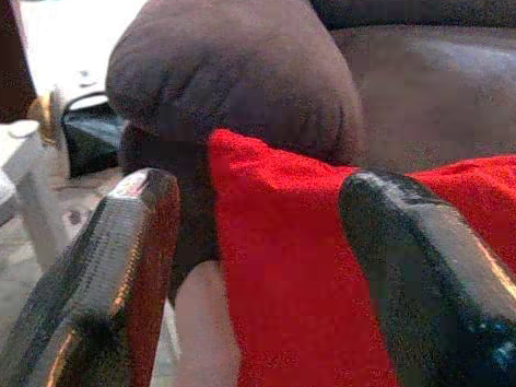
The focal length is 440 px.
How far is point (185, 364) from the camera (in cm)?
52.4
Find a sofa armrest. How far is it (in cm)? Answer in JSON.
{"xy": [231, 49], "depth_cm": 39.9}
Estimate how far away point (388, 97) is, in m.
0.566
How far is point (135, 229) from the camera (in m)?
0.070
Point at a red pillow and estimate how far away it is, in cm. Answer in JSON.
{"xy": [286, 317], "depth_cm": 36.3}
